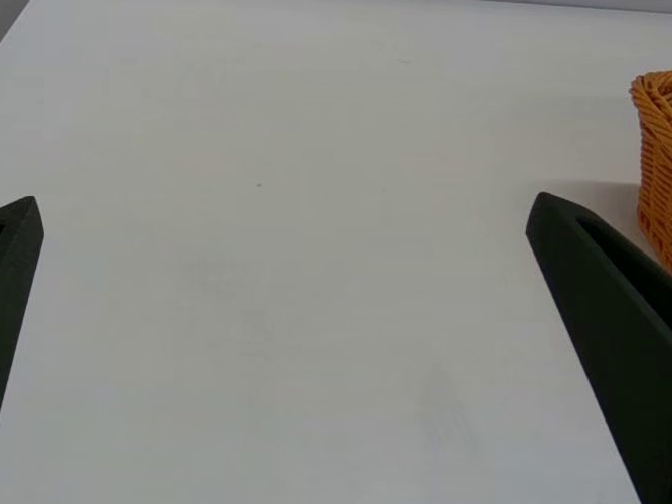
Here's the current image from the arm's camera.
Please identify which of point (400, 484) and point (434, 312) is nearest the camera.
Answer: Point (400, 484) is the nearer one.
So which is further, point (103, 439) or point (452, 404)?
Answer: Point (452, 404) is deeper.
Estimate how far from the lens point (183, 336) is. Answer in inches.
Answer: Point (183, 336) sits about 13.9 in away.
